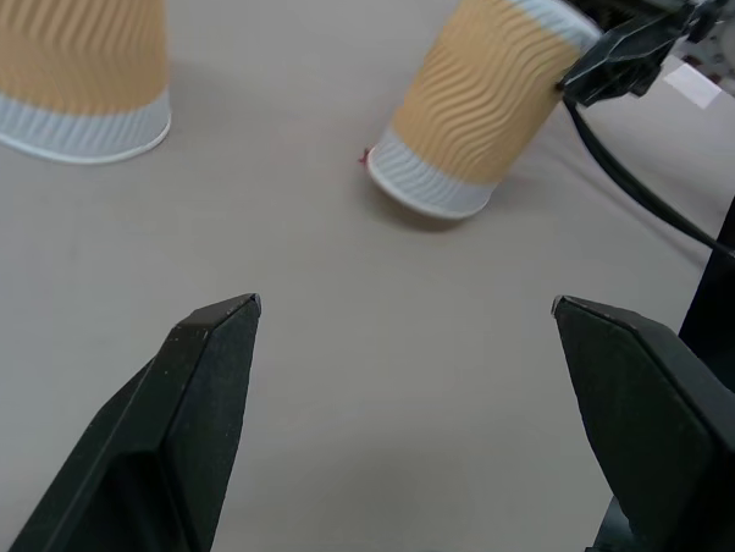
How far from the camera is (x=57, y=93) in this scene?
157 mm

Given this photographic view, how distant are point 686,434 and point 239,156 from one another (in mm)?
192

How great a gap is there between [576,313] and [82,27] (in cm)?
16.3

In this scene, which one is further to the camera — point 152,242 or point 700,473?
point 152,242

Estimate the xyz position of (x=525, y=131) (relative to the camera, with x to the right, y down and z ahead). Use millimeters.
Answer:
(64, -59, 195)

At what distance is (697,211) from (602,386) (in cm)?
34.4

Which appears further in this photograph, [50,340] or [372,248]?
[372,248]

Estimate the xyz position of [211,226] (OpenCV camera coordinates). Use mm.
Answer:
(-59, -19, 183)

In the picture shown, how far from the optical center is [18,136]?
0.167 m

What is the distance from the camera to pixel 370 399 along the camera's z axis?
16.0 cm

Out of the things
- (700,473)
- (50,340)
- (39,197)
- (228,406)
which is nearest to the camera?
(700,473)

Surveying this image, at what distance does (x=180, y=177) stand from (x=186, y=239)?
0.108ft

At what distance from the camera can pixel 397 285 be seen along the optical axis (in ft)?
0.653

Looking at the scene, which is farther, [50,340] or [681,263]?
[681,263]

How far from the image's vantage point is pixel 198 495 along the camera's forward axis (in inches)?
2.66

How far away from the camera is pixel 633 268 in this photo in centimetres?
27.7

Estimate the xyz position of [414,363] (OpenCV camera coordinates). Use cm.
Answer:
(1.7, 3.2, 17.7)

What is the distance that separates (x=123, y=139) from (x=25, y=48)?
0.042 m

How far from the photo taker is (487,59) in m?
0.176

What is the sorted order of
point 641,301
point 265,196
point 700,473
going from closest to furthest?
point 700,473
point 265,196
point 641,301

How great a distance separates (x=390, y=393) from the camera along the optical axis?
0.164 meters

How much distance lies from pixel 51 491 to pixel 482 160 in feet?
0.597

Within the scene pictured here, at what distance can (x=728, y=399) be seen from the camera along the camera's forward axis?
64 millimetres
